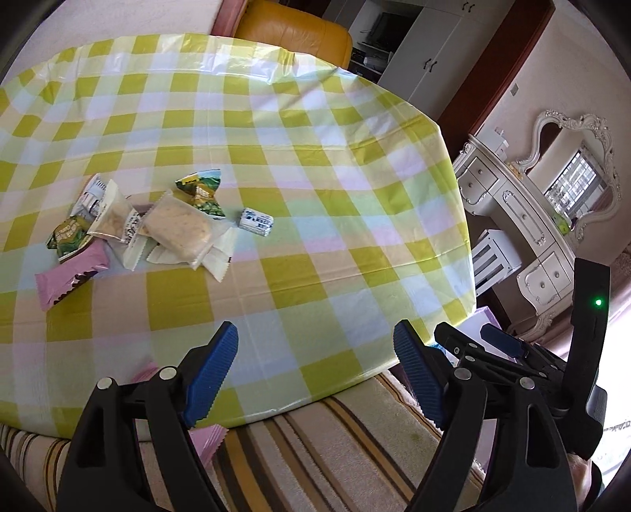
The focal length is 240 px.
Find which of pixel (248, 427) and pixel (206, 309) lies farther from the camera. Tell me briefly. The more distant is pixel (206, 309).
What's the depth to pixel (374, 440)? Tell me briefly. Estimated at 13.8 centimeters.
Estimate the distance between the camera and pixel (382, 156). Tell me briefly. 40.7 centimeters, roughly.
